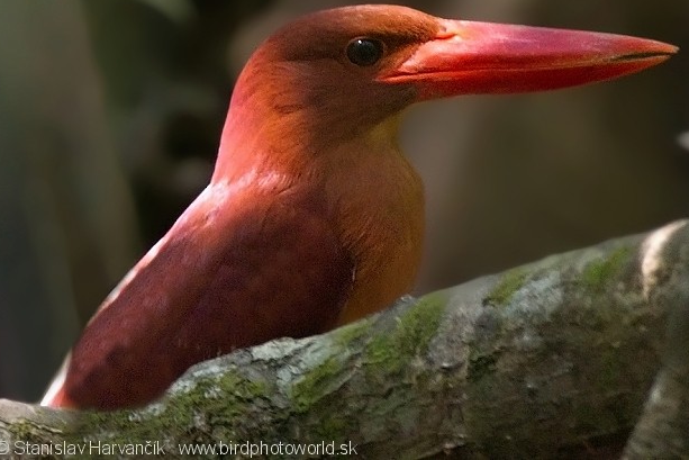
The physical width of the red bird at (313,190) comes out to 5.7 cm.
